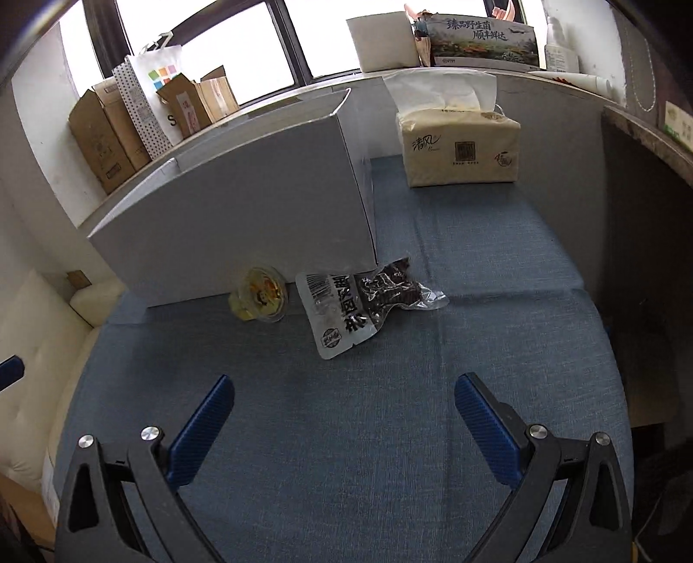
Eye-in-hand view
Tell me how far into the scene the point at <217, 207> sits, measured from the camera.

6.4 in.

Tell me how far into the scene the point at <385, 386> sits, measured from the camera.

5.6 in.

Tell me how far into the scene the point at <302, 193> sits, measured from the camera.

6.1 in.

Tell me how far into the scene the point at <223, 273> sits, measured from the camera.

8.4 in.

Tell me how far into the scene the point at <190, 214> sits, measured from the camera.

6.5 in.

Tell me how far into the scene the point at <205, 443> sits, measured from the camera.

3.0 in.

